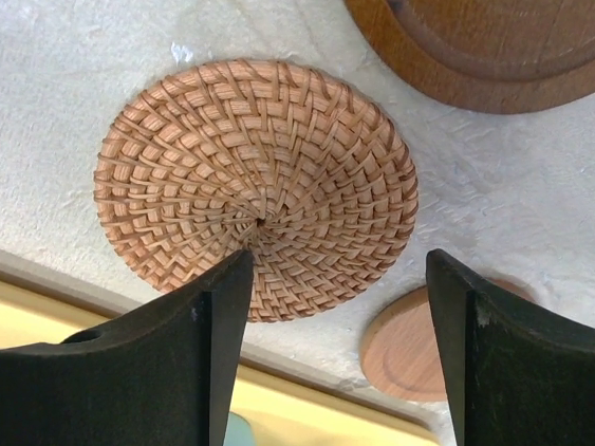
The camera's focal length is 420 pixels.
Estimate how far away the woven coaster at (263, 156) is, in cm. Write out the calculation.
Real span ≈ 10.5 cm
Opposite edges: (106, 137), (408, 236)
Apparent span = √((408 − 106)² + (236 − 137)²) = 318 px
Depth = focal length × real span / apparent span = 420 × 10.5 / 318 = 13.9 cm
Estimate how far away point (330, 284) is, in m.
0.166
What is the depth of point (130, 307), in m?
0.170
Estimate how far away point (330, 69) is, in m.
0.119
